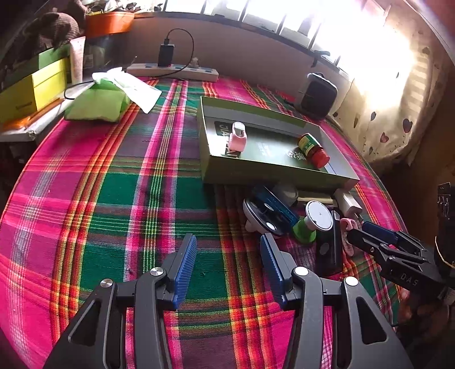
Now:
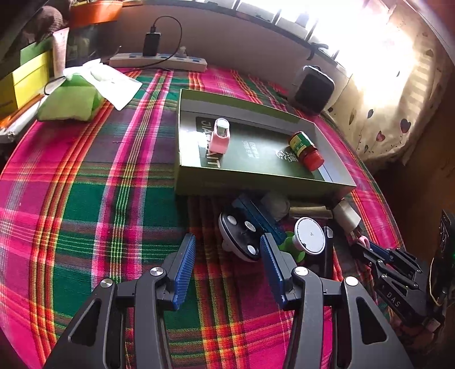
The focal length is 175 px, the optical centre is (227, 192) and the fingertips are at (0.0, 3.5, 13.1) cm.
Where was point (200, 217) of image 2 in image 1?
[225, 201]
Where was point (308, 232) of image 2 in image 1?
[317, 212]
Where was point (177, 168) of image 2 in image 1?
[207, 159]
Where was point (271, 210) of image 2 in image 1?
[283, 197]
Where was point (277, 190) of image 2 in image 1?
[289, 181]
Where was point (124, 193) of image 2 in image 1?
[157, 181]
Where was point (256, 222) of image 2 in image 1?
[273, 205]
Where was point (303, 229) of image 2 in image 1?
[313, 210]
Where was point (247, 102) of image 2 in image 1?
[258, 108]
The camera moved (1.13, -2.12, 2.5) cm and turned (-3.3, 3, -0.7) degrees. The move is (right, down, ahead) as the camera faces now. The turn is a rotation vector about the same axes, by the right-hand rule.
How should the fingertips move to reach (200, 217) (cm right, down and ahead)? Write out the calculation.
In image 1: (225, 201)
Lens distortion: small
Corrected for the turn = (225, 201) rotated by (3.3, -3, 0.7) degrees = (216, 191)
Disparity in y = 191 - 217 = -26 px
Pixels from centre = 191 - 192 = -1 px
Depth = (focal length * move down - pixels from centre * move ahead) / disparity = (175 * (-2.12) - (-1) * 2.5) / (-26) = (-371 - (-2.5)) / (-26) = -368.5 / (-26) = 14.2 cm
Right of the camera = (x - centre x) * depth / focal length = (200 - 227) * 14.2 / 175 = -2.2 cm
Down from the camera = (y - centre y) * depth / focal length = (217 - 192) * 14.2 / 175 = 2.0 cm
Offset = (right, down, depth) - fingertips = (-2.2, 2.0, 14.2) - (0.0, 3.5, 13.1) = (-2.2, -1.5, 1.1) cm
Between the fingers? no
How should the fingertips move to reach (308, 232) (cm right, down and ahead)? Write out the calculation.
In image 1: (317, 212)
Lens distortion: large, but it mostly cancels out here
Corrected for the turn = (317, 212) rotated by (3.3, -3, 0.7) degrees = (305, 202)
Disparity in y = 202 - 232 = -30 px
Pixels from centre = 202 - 192 = 10 px
Depth = (focal length * move down - pixels from centre * move ahead) / disparity = (175 * (-2.12) - 10 * 2.5) / (-30) = (-371 - 25) / (-30) = -396 / (-30) = 13.2 cm
Right of the camera ~ 6.8 cm
Down from the camera ~ 3.2 cm
Offset = (right, down, depth) - fingertips = (6.8, 3.2, 13.2) - (0.0, 3.5, 13.1) = (6.8, -0.3, 0.1) cm
Between the fingers? no
